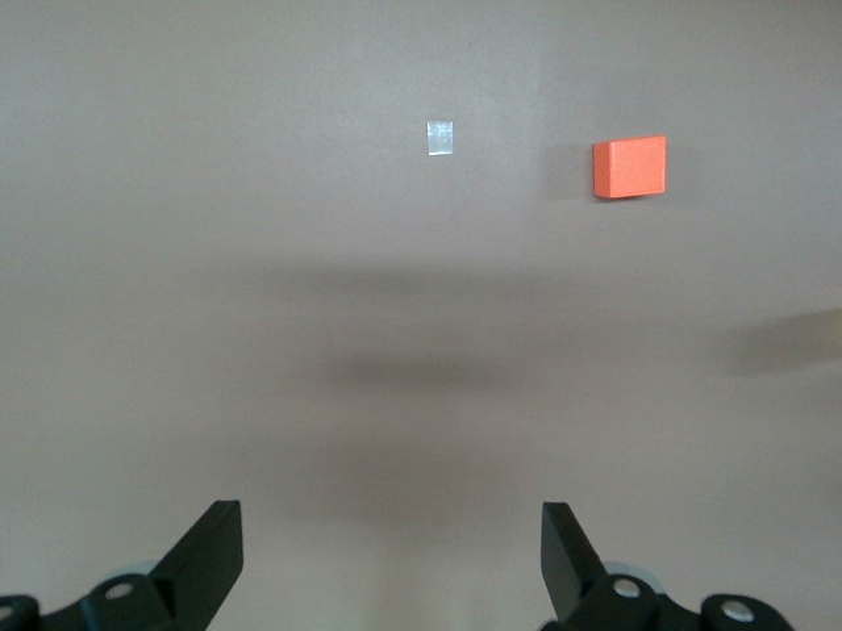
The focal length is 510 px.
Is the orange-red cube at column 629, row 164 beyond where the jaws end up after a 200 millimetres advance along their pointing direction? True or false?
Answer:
true
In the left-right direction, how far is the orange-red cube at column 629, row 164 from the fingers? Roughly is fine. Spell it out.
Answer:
right by one hundred ninety-one millimetres
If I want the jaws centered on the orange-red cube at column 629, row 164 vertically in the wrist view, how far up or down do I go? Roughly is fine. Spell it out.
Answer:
up by one hundred seventy-five millimetres
